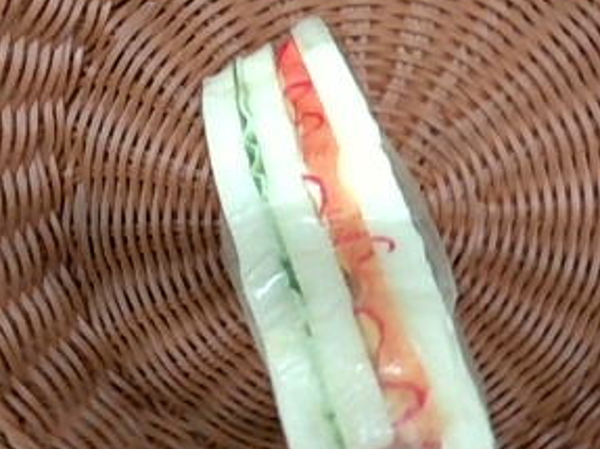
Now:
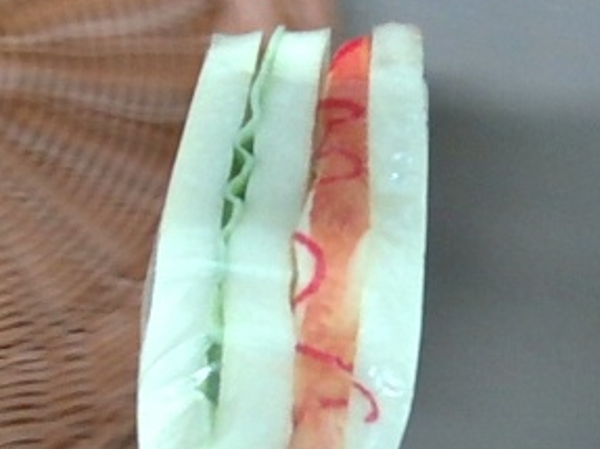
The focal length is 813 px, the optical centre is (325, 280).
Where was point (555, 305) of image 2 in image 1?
out of view
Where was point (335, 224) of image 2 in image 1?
moved
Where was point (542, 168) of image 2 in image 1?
out of view
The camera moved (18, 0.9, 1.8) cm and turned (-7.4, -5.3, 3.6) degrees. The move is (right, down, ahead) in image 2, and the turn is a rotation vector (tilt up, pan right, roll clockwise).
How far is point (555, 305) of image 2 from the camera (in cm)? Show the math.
Same point in image 1: out of view, so can't triangulate
Depth by eye ~ 28.8 cm
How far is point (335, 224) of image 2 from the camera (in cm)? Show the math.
Same point in image 1: it moved, so can't triangulate
Depth by eye ~ 14.9 cm
